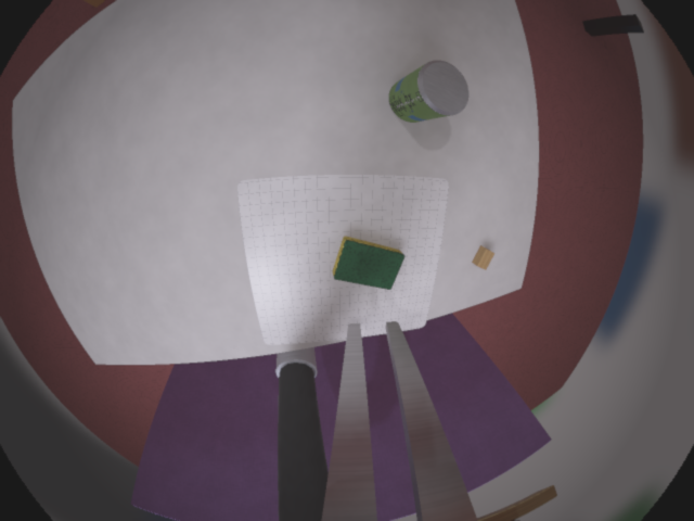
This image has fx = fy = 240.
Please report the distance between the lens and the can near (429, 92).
Roughly 0.223 m.

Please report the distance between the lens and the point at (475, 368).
Roughly 0.710 m.

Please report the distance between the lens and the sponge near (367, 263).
Roughly 0.394 m.

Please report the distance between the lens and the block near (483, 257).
Roughly 0.445 m.

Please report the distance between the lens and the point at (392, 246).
Roughly 0.420 m.

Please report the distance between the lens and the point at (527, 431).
Roughly 0.443 m.

